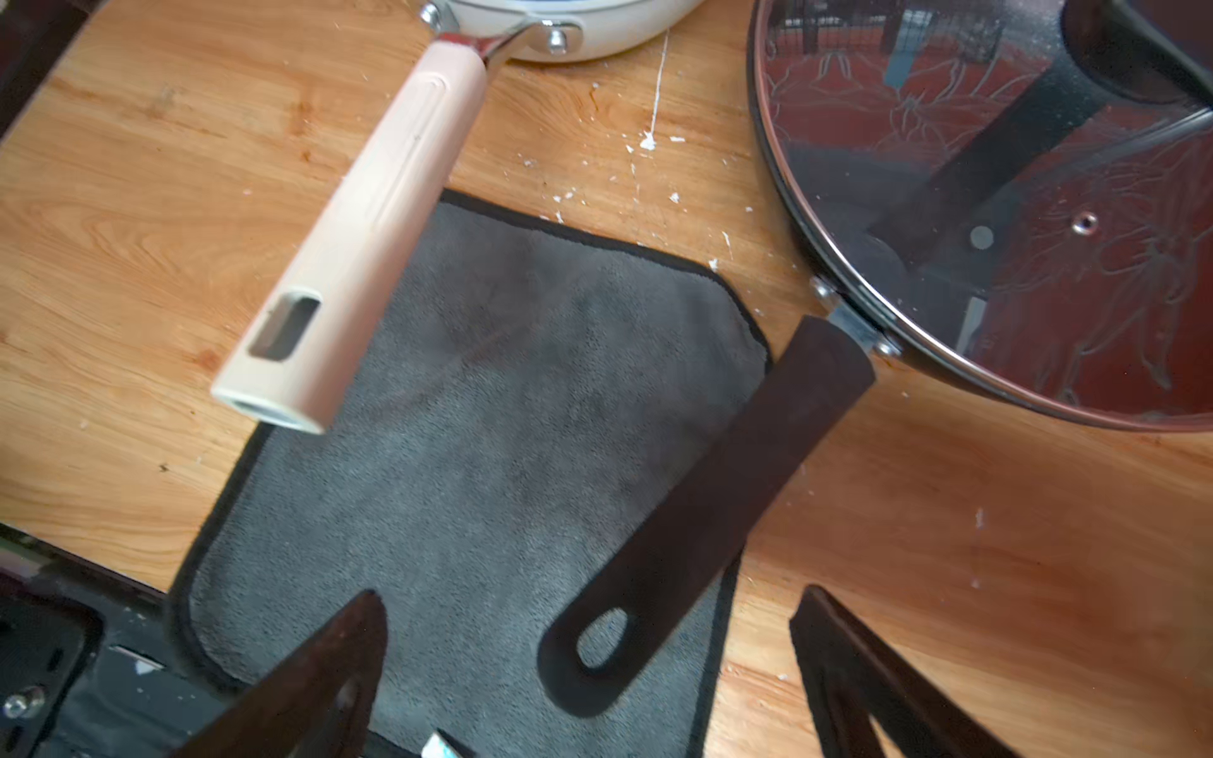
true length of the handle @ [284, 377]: 6.7 inches
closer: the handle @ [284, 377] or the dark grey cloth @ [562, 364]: the handle
